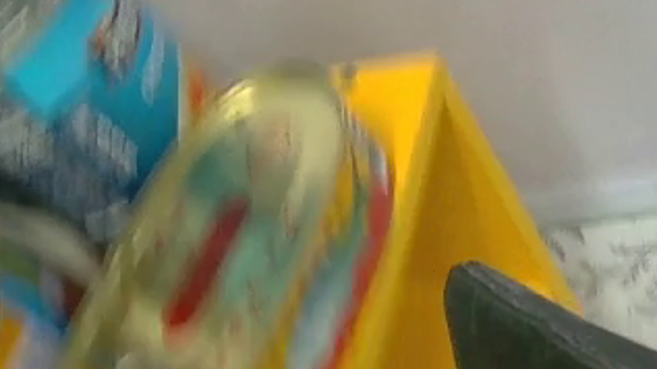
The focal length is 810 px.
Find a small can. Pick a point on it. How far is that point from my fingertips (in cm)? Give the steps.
Where the fingertips would meet: at (223, 280), depth ≈ 14.9 cm
Small can: at (212, 326), depth ≈ 22.8 cm
Ahead = object depth - fingertip depth = 22.8 - 14.9 = 7.9 cm
Right of the fingertips ≈ -0.3 cm
Down from the fingertips ≈ 2.3 cm
Straight-line distance = √(ahead² + right² + down²) = √(7.9² + (-0.3)² + 2.3²) = 8.2 cm
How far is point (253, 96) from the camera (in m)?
0.260
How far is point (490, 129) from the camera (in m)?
0.602
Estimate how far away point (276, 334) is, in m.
0.225
